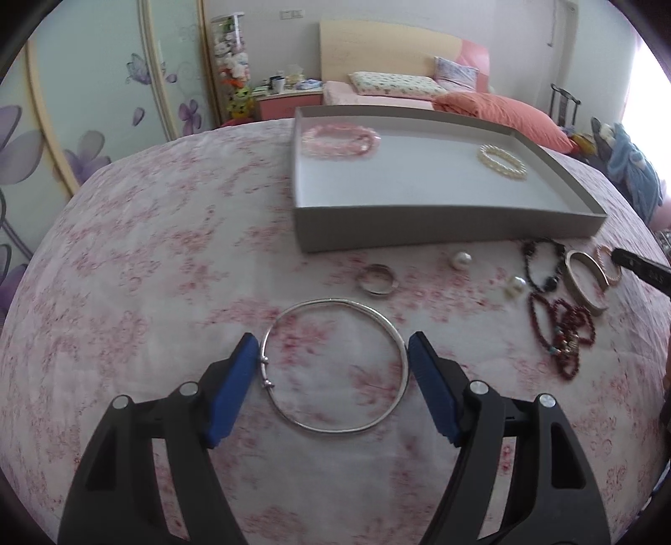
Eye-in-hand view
From the camera's point of view, is the surface at x=452, y=142 or the surface at x=435, y=308 farther away?

It's the surface at x=452, y=142.

Between the surface at x=336, y=287 and the surface at x=477, y=394, which is at greater depth?

The surface at x=336, y=287 is deeper.

Check whether the surface at x=313, y=315 lies at a greater depth than the surface at x=134, y=257. Yes or no?

no

If I drew a straight line from the surface at x=435, y=308 to the surface at x=336, y=287, how long would it be?

About 0.057 m, straight-line.

How far does the surface at x=429, y=231 lie from the point of view of this shot?

0.151 m.

